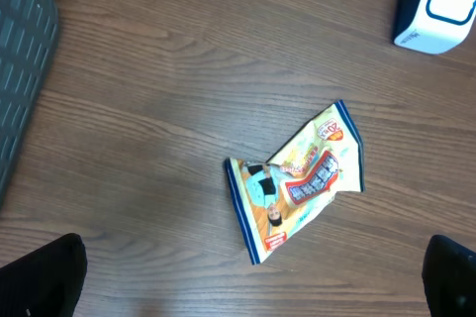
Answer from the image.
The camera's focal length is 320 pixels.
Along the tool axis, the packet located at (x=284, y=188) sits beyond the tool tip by 280 mm.
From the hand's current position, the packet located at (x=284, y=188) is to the right.
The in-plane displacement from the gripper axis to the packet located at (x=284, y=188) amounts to 45 mm right and 171 mm down.
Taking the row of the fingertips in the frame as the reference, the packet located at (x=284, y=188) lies above it.
